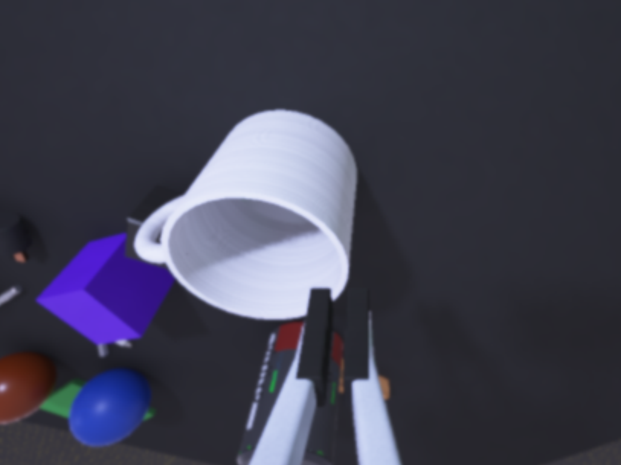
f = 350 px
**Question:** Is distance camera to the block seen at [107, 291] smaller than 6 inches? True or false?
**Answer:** false

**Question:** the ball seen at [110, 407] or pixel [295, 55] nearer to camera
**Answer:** pixel [295, 55]

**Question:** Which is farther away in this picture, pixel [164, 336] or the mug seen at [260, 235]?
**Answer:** pixel [164, 336]

